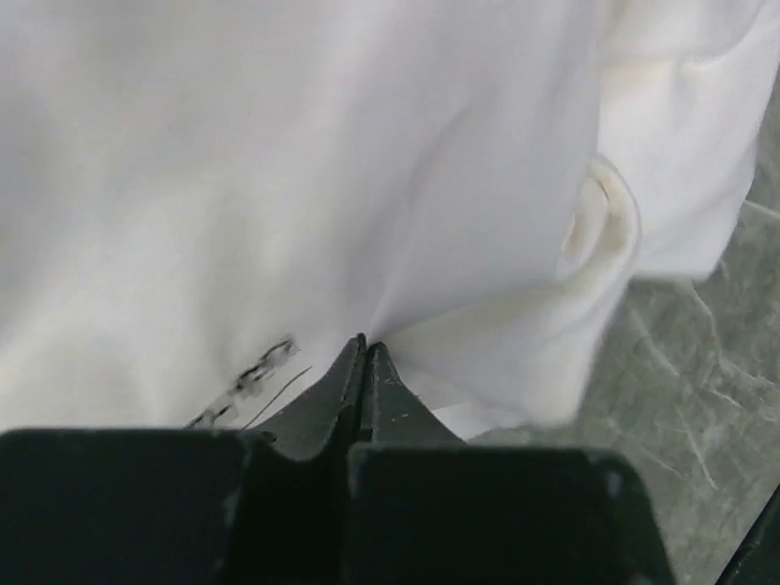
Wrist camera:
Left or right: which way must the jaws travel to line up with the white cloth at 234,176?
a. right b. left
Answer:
b. left
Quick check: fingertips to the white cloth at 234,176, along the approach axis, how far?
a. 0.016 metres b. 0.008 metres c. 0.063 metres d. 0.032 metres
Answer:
c. 0.063 metres
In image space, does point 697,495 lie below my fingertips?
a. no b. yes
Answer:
b. yes
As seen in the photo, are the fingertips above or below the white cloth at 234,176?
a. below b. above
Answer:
a. below
